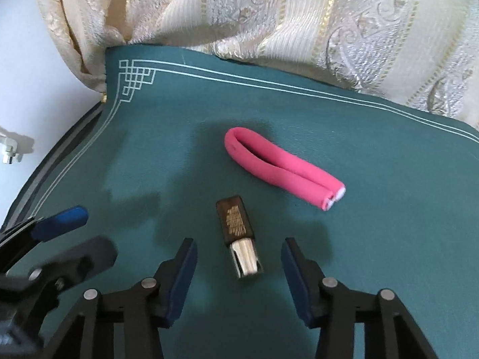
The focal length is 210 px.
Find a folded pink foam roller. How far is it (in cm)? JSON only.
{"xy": [283, 166], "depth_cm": 16.3}
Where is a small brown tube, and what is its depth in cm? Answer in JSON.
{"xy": [234, 225], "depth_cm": 13.4}
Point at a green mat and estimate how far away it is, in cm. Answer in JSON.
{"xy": [377, 263], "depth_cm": 11.5}
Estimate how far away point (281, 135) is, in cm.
20.8
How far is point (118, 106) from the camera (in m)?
0.317
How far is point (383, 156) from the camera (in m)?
0.171
